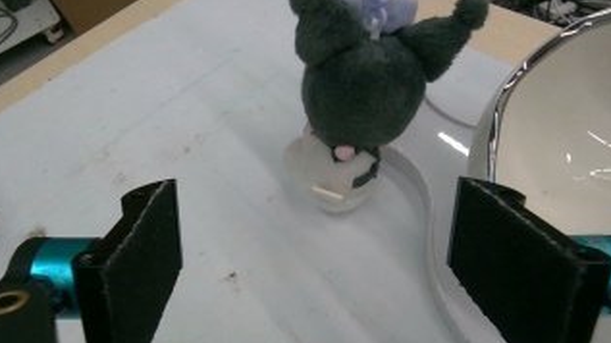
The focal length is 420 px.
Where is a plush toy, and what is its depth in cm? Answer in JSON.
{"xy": [372, 60], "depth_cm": 19.0}
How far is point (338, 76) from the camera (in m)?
0.193
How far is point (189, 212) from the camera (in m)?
0.283
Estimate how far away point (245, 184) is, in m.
0.287
